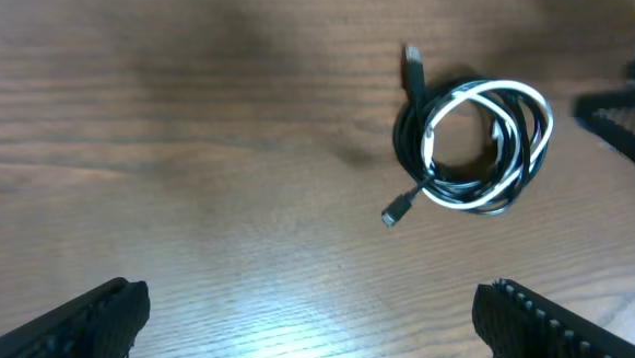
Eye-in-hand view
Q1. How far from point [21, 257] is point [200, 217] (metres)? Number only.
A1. 0.108

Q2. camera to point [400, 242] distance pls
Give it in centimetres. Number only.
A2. 27.6

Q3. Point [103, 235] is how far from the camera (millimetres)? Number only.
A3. 227

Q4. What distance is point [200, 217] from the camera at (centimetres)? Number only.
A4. 24.3

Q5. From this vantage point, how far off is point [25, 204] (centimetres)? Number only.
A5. 21.8

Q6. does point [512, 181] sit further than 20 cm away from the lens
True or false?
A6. True.

